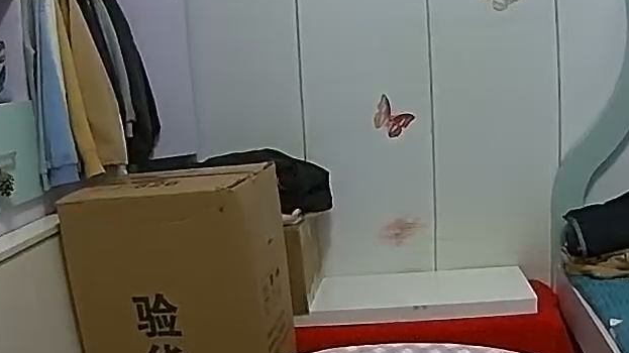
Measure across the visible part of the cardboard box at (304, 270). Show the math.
True size ~ 27.6 cm
Opposite edges: (304, 215), (304, 314)
Size in pixels = 314 - 215 = 99 px
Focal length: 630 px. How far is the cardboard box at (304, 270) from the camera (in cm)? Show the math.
Distance = focal length * true size / size in pixels = 630 * 27.6 / 99 = 175.6 cm
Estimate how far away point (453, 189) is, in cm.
191.5
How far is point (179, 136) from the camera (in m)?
1.896
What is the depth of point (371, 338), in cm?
164.1
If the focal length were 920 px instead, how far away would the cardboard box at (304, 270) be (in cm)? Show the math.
Distance = focal length * true size / size in pixels = 920 * 27.6 / 99 = 256.5 cm
